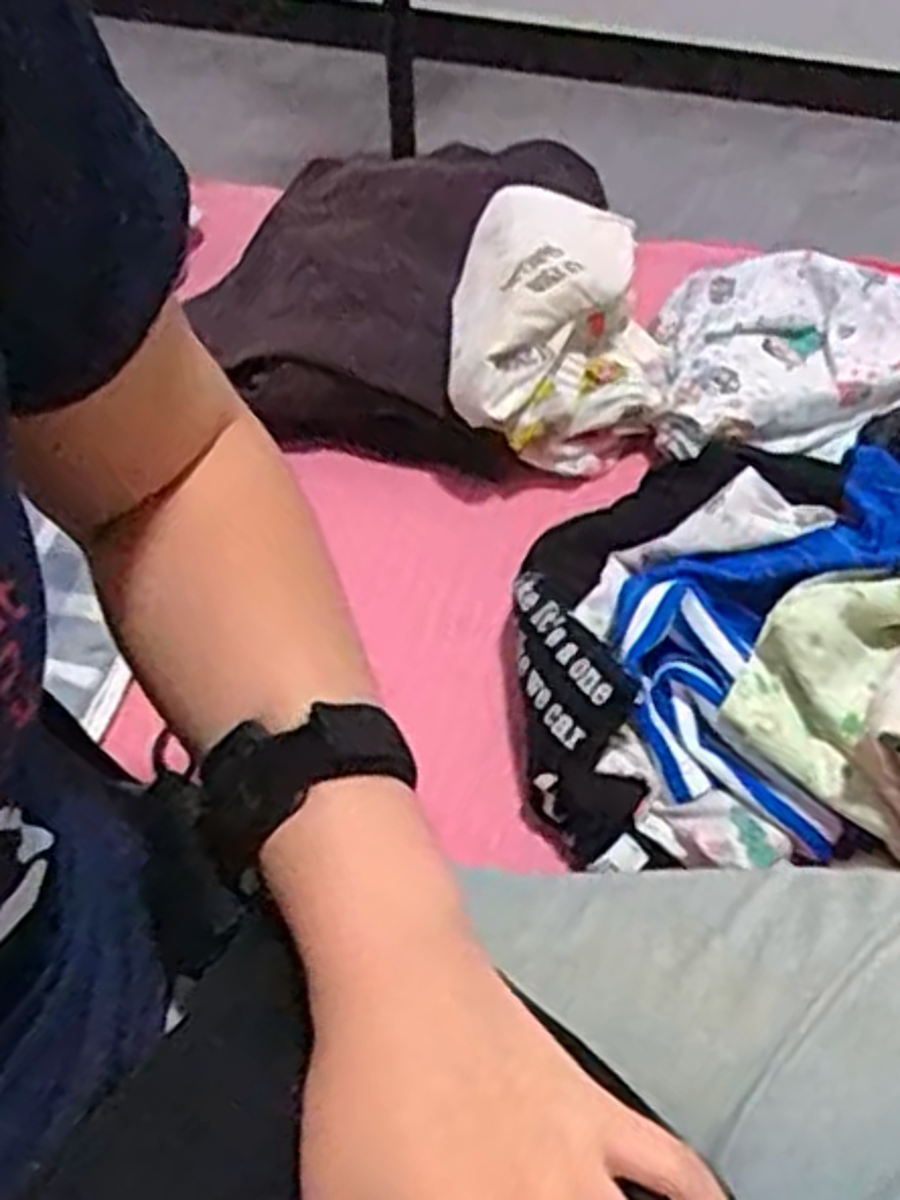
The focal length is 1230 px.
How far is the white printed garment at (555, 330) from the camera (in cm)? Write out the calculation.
Edges: (553, 192), (553, 474)
Physical size ≈ 19.5 cm
Size in the image = 474 − 192 = 282 px
Depth = focal length × physical size / size in the image = 1230 × 19.5 / 282 = 85.1 cm
